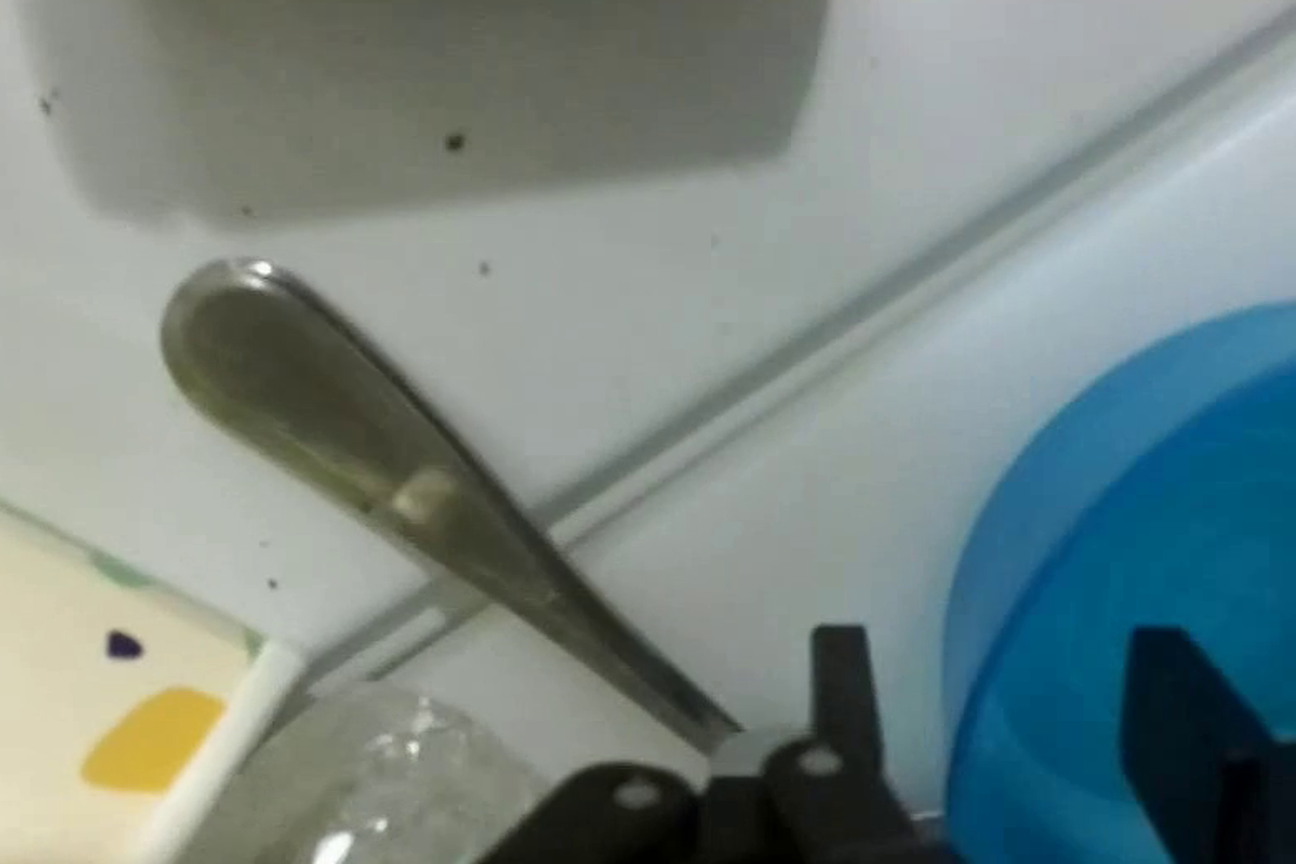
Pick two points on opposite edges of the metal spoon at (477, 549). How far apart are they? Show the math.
Actual span ≈ 10.4 cm
Edge pixels: (183, 284), (691, 743)
Span in pixels = sqrt((691 - 183)^2 + (743 - 284)^2) = 685 px
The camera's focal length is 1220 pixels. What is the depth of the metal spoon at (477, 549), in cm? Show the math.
Depth = focal length * actual span / span in pixels = 1220 * 10.4 / 685 = 18.5 cm
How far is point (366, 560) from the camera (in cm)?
19.2
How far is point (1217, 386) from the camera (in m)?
0.171
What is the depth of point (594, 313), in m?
0.176
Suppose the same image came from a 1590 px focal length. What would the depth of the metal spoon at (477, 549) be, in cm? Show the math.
Depth = focal length * actual span / span in pixels = 1590 * 10.4 / 685 = 24.1 cm
